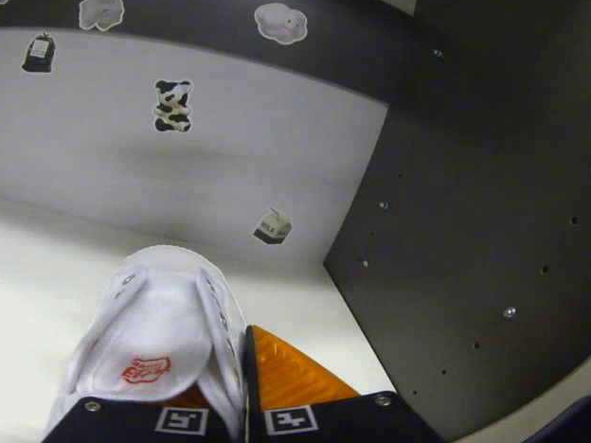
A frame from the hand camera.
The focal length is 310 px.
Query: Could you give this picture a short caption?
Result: Gripper holding a white shoe in a stickered cubby
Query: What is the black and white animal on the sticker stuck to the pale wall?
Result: It is a panda.
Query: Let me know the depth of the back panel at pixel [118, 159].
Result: 228 mm.
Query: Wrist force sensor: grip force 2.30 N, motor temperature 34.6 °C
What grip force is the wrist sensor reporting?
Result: The grip force is 2.30 N.
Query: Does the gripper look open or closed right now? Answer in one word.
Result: Closed
